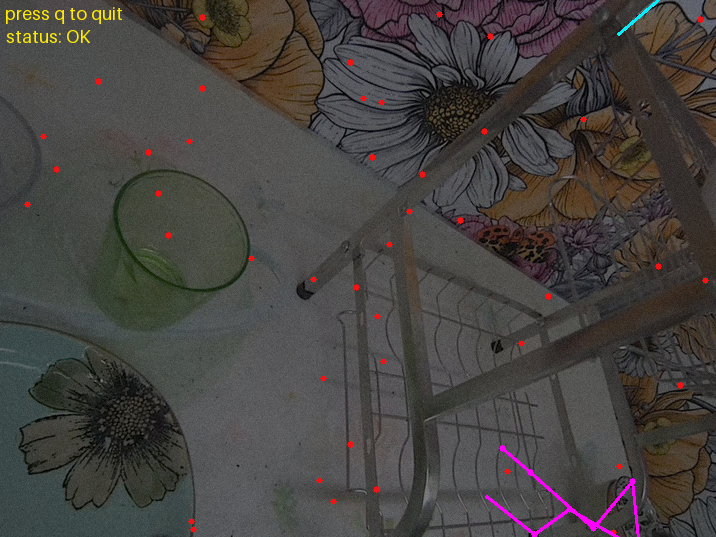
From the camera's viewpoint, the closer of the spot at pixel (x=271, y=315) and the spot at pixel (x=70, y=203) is the spot at pixel (x=70, y=203).
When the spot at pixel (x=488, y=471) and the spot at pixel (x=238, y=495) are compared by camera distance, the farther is the spot at pixel (x=488, y=471).
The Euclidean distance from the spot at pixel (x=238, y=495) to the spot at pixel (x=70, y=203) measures 23.6 centimeters.
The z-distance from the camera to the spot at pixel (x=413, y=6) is 50.4 centimeters.
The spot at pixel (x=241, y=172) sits 49.7 centimeters from the camera.
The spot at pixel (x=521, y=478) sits 55.7 centimeters from the camera.
